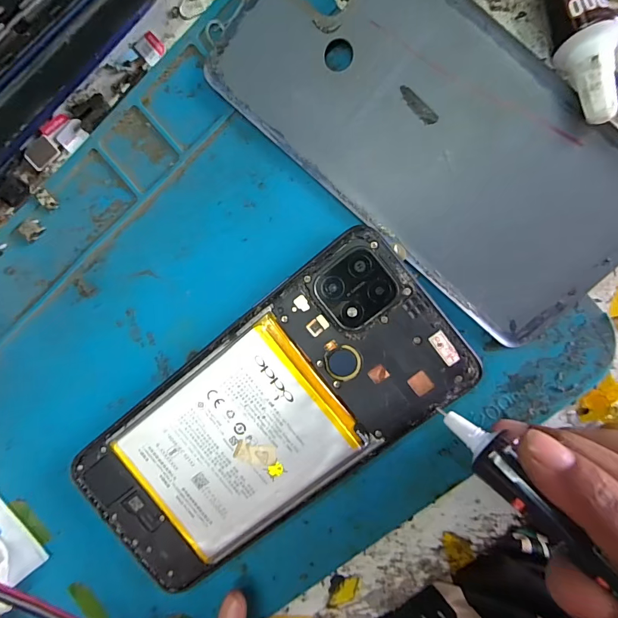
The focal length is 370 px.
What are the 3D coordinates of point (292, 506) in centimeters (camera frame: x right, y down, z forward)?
(-0.7, 7.9, 14.6)

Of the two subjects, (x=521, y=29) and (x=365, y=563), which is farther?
(x=365, y=563)

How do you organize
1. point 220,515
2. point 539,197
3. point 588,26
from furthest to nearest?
point 220,515, point 539,197, point 588,26

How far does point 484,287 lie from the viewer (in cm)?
13.6

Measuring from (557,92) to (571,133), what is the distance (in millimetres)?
14

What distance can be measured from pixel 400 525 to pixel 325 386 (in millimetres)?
68

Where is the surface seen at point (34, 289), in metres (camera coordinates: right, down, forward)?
(-0.117, -0.008, 0.156)

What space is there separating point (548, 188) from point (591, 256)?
1.11 inches

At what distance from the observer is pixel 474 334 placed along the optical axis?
0.454 ft

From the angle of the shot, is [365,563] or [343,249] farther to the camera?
[365,563]

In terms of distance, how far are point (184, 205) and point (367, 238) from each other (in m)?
0.07

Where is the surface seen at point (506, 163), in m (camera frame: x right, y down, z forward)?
(0.068, -0.050, 0.127)

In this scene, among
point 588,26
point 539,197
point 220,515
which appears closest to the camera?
point 588,26

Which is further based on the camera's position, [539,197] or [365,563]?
[365,563]

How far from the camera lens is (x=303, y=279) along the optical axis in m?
0.14

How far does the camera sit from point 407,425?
13.7 centimetres

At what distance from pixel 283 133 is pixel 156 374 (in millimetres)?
110

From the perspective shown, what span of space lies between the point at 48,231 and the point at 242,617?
0.18 meters

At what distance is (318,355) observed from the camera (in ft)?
0.46

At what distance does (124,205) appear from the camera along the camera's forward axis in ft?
0.48

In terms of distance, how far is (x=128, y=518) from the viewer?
15.3 cm

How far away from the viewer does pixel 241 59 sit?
134mm

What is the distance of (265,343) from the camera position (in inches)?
5.50
